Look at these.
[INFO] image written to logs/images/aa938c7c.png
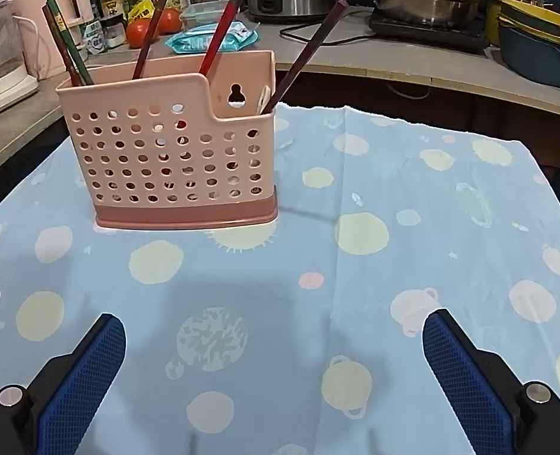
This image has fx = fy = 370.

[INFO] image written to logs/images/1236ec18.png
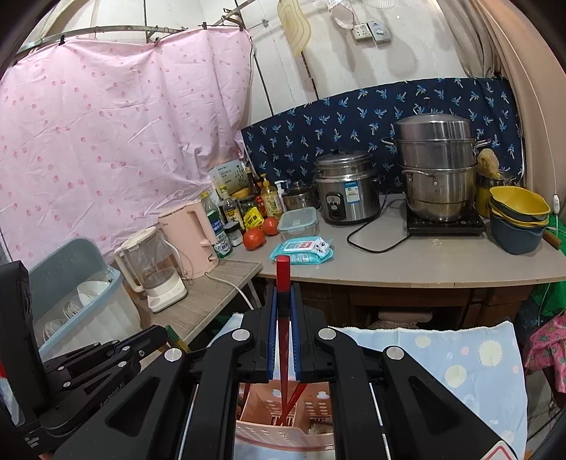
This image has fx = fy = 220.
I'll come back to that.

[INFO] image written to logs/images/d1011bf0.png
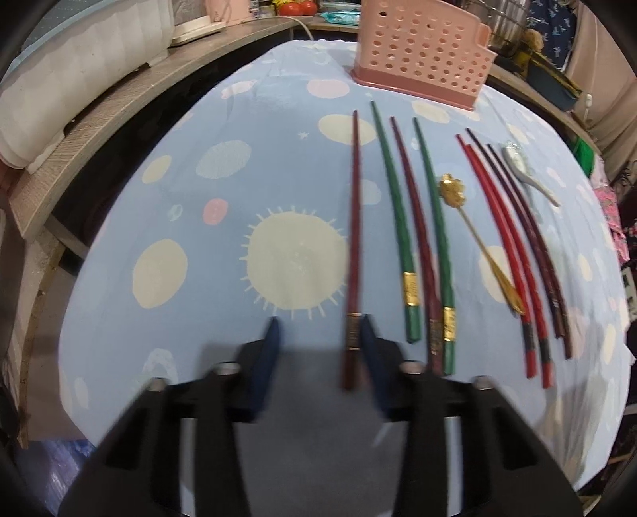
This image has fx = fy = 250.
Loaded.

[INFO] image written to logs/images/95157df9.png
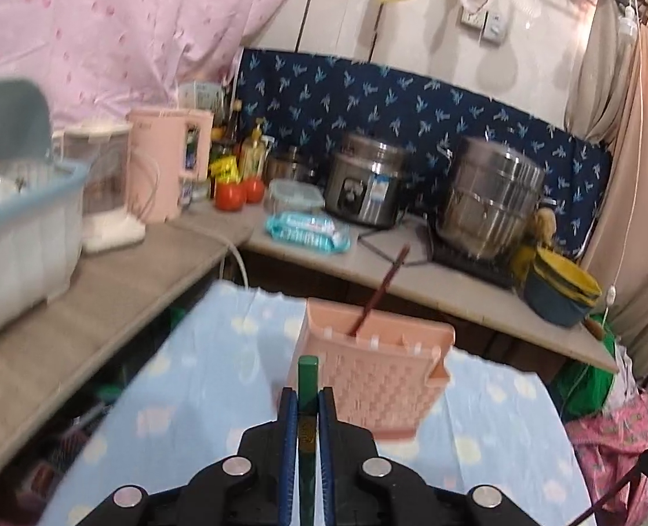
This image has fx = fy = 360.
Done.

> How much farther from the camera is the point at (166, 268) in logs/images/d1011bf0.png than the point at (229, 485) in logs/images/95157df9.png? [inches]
2.9 inches
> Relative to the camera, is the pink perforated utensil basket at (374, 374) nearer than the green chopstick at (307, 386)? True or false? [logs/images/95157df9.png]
false
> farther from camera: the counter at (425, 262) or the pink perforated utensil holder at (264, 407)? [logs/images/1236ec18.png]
the counter
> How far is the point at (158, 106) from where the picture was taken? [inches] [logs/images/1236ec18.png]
28.1 inches
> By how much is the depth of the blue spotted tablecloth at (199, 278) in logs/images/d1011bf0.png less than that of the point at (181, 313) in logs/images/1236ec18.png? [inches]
16.0 inches
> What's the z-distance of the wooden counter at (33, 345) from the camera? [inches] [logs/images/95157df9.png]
12.7 inches
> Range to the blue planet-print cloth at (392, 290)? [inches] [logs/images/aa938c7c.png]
11.0 inches
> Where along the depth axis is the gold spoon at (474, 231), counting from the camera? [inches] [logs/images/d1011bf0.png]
6.2 inches
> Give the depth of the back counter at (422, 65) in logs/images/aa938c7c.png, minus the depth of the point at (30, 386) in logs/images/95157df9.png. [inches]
13.2 inches
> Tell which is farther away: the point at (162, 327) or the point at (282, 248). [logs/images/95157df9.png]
the point at (282, 248)
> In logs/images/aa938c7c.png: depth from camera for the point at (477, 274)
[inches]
11.2 inches
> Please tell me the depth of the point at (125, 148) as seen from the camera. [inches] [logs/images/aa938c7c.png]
11.3 inches
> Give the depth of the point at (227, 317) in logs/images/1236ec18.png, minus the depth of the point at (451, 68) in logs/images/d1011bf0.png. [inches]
14.4 inches
